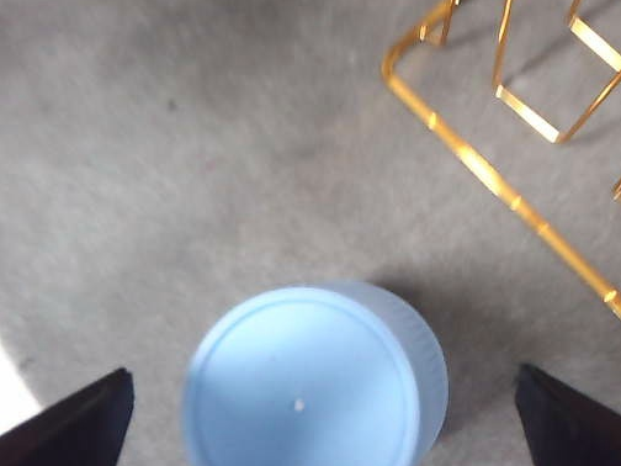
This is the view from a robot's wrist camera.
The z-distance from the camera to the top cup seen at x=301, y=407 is 0.136 m.
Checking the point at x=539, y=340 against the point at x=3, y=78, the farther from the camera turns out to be the point at x=3, y=78.
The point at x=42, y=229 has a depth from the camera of 0.311 m.
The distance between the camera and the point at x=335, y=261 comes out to 0.282 m.
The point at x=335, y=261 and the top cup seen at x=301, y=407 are 0.149 m apart.
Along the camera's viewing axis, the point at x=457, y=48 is 0.298 m out.
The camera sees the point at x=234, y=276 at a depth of 0.289 m.
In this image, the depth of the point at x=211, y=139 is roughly 0.308 m.
